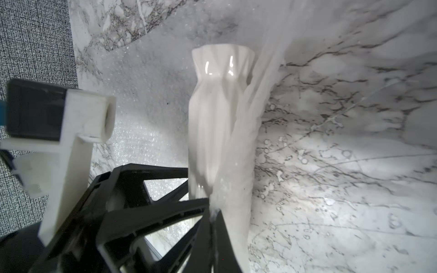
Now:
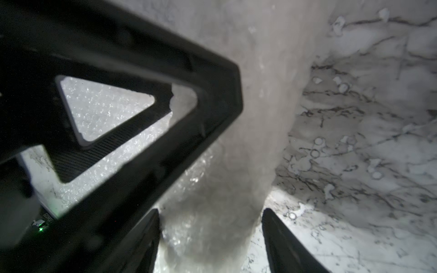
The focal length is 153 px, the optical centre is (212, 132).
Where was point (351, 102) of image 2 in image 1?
[278, 115]
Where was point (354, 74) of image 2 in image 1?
[276, 97]
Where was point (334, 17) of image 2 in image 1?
[259, 67]
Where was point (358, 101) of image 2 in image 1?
[282, 113]
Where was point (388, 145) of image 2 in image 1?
[305, 140]
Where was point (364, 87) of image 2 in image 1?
[283, 105]
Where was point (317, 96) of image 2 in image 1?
[260, 114]
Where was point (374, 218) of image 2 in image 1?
[311, 192]
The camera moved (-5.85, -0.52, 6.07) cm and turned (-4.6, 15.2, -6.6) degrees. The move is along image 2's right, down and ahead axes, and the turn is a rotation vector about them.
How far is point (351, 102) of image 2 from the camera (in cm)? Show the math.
Match in image 1: (278, 115)
Lens distortion: small
With the camera's turn undone = (278, 115) rotated by (4.6, -15.2, 6.6) degrees = (236, 109)
Parallax in x = 236 − 351 = -115 px
Pixels from centre = 236 − 212 = 24 px
Depth = (focal length × move right − pixels from centre × move ahead) / parallax = (153 × (-5.85) − 24 × 6.07) / (-115) = (-895.05 − 145.68) / (-115) = -1040.73 / (-115) = 9.0 cm
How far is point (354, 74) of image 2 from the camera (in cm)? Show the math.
Match in image 1: (276, 97)
Lens distortion: small
With the camera's turn undone = (276, 97) rotated by (4.6, -15.2, 6.6) degrees = (237, 92)
Parallax in x = 237 − 354 = -117 px
Pixels from centre = 237 − 212 = 25 px
Depth = (focal length × move right − pixels from centre × move ahead) / parallax = (153 × (-5.85) − 25 × 6.07) / (-117) = (-895.05 − 151.75) / (-117) = -1046.8 / (-117) = 8.9 cm
